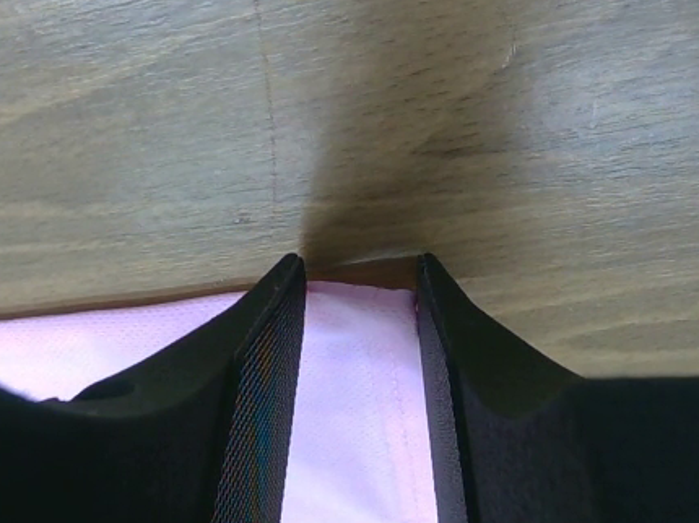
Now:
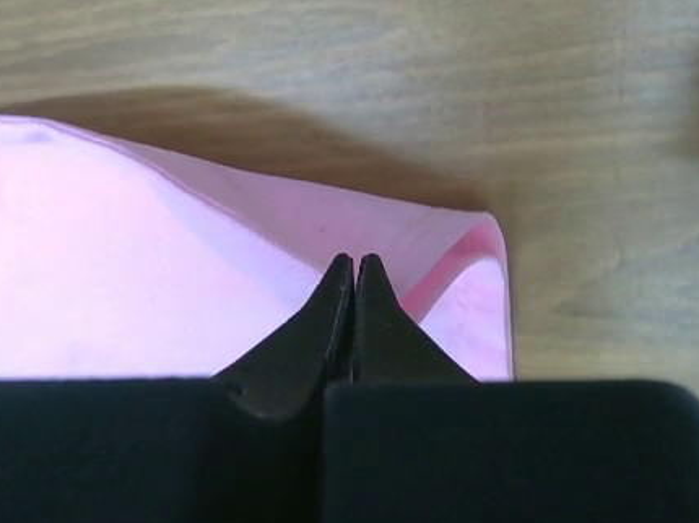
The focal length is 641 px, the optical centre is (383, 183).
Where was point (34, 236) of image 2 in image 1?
out of view
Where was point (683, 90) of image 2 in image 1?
out of view
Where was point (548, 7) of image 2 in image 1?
out of view
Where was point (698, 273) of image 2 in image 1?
[648, 52]
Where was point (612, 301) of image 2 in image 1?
[508, 123]
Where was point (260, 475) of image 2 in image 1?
on the gripper
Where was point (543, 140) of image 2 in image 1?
out of view
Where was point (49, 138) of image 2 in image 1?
out of view
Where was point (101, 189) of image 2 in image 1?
out of view
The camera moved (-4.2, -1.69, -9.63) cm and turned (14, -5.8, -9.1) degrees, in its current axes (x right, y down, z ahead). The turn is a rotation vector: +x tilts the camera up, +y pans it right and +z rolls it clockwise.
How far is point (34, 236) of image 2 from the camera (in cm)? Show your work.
Same point in image 1: out of view, so can't triangulate
Depth by eye ≈ 28.0 cm
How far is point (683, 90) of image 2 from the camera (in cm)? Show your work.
Same point in image 1: out of view, so can't triangulate
Depth by eye ≈ 20.2 cm
